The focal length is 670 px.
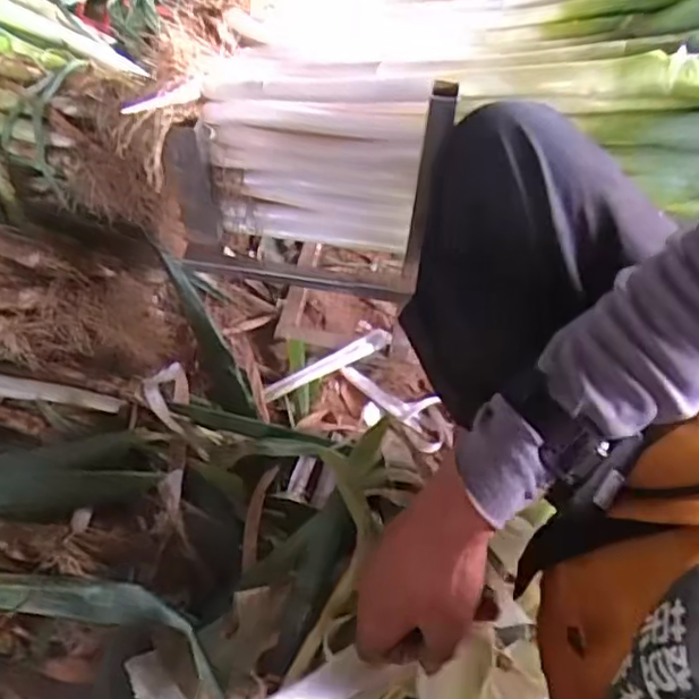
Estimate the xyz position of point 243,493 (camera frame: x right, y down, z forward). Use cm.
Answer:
(-11.8, 15.8, 74.4)

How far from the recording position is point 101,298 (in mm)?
825

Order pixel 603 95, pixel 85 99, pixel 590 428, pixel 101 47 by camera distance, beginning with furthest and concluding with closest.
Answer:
1. pixel 101 47
2. pixel 85 99
3. pixel 603 95
4. pixel 590 428

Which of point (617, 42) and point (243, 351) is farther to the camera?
point (243, 351)

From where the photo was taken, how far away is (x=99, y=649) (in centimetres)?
61.6

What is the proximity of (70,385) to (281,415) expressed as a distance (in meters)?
0.266

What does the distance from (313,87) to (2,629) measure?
59.1cm

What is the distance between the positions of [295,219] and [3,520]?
44.7cm

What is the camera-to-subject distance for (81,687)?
0.605 meters

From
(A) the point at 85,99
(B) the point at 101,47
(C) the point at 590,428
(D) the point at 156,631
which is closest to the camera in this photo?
(C) the point at 590,428

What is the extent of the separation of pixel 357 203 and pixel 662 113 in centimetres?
30.9

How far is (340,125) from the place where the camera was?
2.145 feet

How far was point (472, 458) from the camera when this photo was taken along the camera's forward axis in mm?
411

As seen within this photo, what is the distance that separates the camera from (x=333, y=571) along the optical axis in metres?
0.617

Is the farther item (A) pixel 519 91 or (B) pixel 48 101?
(B) pixel 48 101

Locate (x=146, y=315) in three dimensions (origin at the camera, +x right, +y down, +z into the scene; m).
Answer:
(-0.270, -0.045, 0.875)

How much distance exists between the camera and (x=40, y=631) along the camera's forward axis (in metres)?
0.620

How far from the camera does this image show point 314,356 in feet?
3.053

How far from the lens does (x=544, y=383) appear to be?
1.328 ft

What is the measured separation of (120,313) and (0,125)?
0.308 m

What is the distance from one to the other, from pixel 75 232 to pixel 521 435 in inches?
30.33

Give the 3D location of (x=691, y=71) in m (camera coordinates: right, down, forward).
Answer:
(0.273, -0.222, 0.532)

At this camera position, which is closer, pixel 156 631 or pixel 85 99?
pixel 156 631
